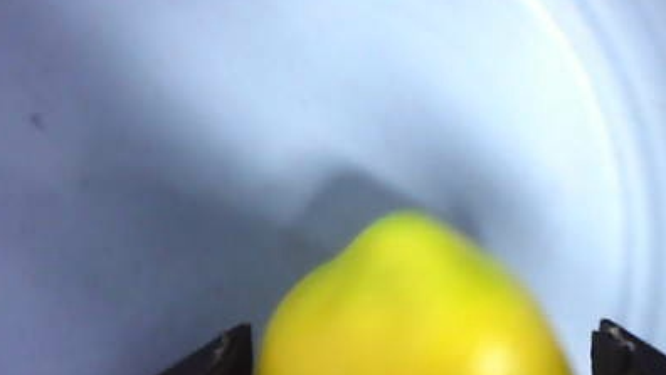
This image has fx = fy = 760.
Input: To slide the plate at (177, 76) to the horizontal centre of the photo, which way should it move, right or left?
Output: right
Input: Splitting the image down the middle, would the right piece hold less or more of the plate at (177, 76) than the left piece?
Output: less
